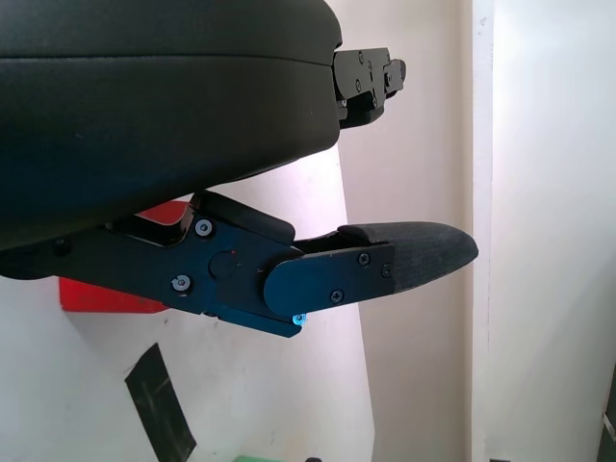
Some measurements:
Need depth of the red block near (89, 296) from the camera.
Answer:
16.1 centimeters
Roughly how far is the spot at (191, 416) from the red block near (89, 296) in the actual scene?
Answer:
12.0 centimeters
Please give distance of the spot at (35, 367) from the spot at (473, 332).
Answer:
62.9 centimeters
Distance of the spot at (265, 440) from camera < 13 centimeters? Answer yes or no.
Answer:
No
